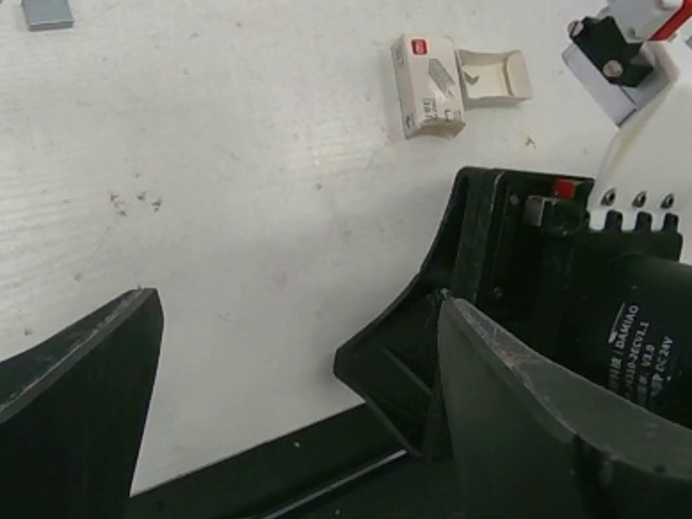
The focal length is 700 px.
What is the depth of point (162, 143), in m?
0.314
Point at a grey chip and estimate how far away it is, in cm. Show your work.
Pixel: (45, 13)
Opposite edges: (26, 14), (70, 10)
Apparent size = √((70 − 26)² + (14 − 10)²) = 44 px
Actual size ≈ 1.8 cm
Distance = focal length × actual size ÷ apparent size = 700 × 1.8 ÷ 44 = 28.6 cm
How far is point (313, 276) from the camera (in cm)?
33.5
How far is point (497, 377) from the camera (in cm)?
9.8
